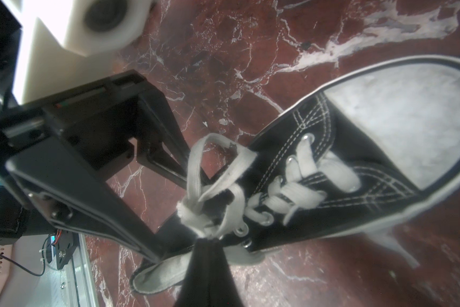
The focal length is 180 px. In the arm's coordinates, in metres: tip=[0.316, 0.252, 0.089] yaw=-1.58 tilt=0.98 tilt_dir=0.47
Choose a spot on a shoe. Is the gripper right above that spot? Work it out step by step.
Shoe: pixel (359, 158)
Going straight down, the gripper lands at: (235, 241)
Offset right in the image ≈ 0.075 m
Offset up in the image ≈ 0.042 m
Image right, in the arm's axes = (cos(yaw), sin(yaw)) = (cos(-1.58), sin(-1.58)) = (-0.009, -1.000)
Image up, in the arm's axes = (-sin(yaw), cos(yaw)) = (1.000, -0.009)
Move = offset right × image right + offset up × image up = 0.075 × (-0.009, -1.000) + 0.042 × (1.000, -0.009) = (0.041, -0.075) m
Goal = tip + move = (0.316, 0.252) + (0.041, -0.075) = (0.357, 0.177) m
Length of the move = √(0.041² + (-0.075)²) = 0.085 m
Lined up (within 0.02 m)? 0.085 ≥ 0.02, so no
